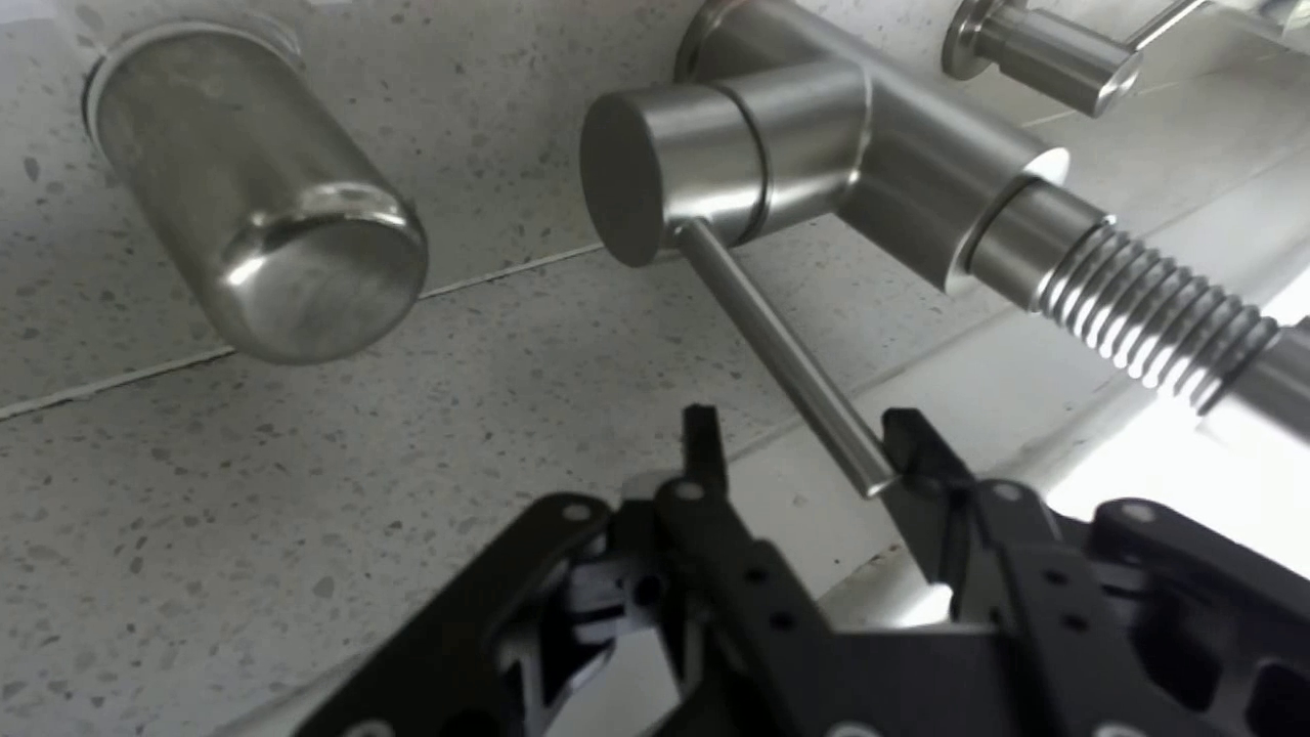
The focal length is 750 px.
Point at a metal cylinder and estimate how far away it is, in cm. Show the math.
Pixel: (266, 205)
Edge pixels: (164, 246), (343, 129)
Size in the image = sqrt((343 - 164)^2 + (246 - 129)^2) = 214 px
Physical size: about 3.9 cm
Distance from the camera = focal length * physical size / size in the image = 750 * 3.9 / 214 = 13.7 cm
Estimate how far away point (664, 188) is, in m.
0.18
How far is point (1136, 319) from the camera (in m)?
0.18
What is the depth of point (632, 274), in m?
0.27
